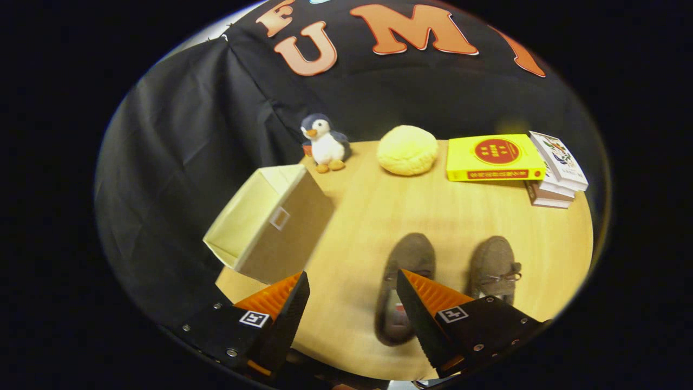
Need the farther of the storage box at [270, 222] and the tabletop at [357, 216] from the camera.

The tabletop

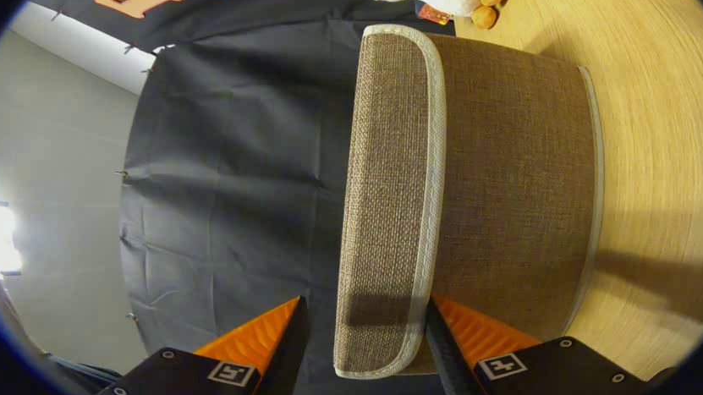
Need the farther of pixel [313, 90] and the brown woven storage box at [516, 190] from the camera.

Pixel [313, 90]

